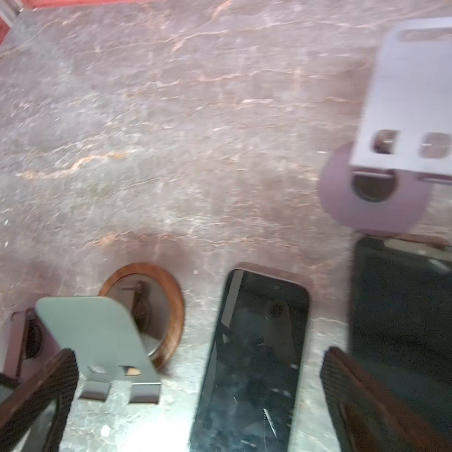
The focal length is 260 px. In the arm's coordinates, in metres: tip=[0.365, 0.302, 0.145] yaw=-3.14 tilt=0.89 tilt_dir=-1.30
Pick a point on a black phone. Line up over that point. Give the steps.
Black phone: at (261, 353)
Going straight down, the gripper lands at: (240, 345)
Error right in the image ≈ 0.016 m
Error up in the image ≈ -0.005 m
Image right, in the arm's axes = (cos(yaw), sin(yaw)) = (cos(-3.14), sin(-3.14)) = (-1.000, -0.002)
Image up, in the arm's axes = (-sin(yaw), cos(yaw)) = (0.002, -1.000)
Move = error right * image right + error up * image up = 0.016 * (-1.000, -0.002) + (-0.005) * (0.002, -1.000) = (-0.016, 0.005) m
Target = tip + move = (0.365, 0.302) + (-0.016, 0.005) = (0.349, 0.307) m
Distance to move = sqrt((-0.016)^2 + 0.005^2) = 0.017 m
Lined up to begin with (within 0.02 m)? 0.017 < 0.02, so yes
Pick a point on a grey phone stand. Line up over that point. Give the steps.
Grey phone stand: at (97, 339)
Going straight down, the gripper lands at: (240, 345)
Error right in the image ≈ -0.090 m
Error up in the image ≈ 0.006 m
Image right, in the arm's axes = (cos(yaw), sin(yaw)) = (cos(-3.14), sin(-3.14)) = (-1.000, -0.002)
Image up, in the arm's axes = (-sin(yaw), cos(yaw)) = (0.002, -1.000)
Move = error right * image right + error up * image up = -0.090 * (-1.000, -0.002) + 0.006 * (0.002, -1.000) = (0.090, -0.006) m
Target = tip + move = (0.365, 0.302) + (0.090, -0.006) = (0.455, 0.296) m
Distance to move = sqrt(0.090^2 + (-0.006)^2) = 0.090 m
Lined up to begin with (within 0.02 m)? 0.090 >= 0.02, so no
